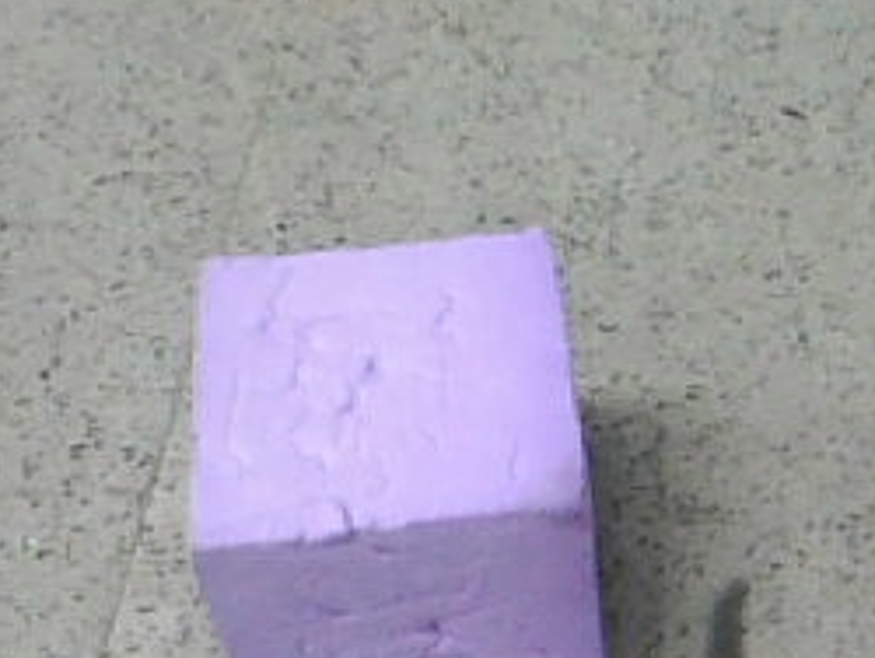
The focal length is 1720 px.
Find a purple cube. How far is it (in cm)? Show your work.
Location: (390, 460)
Opposite edges: (193, 512), (587, 476)
Size in pixels = √((587 − 193)² + (512 − 476)²) = 396 px
Physical size ≈ 5.7 cm
Depth = focal length × physical size ÷ size in pixels = 1720 × 5.7 ÷ 396 = 24.8 cm
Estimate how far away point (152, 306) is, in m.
0.36
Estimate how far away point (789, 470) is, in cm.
32.6
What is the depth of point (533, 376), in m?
0.27
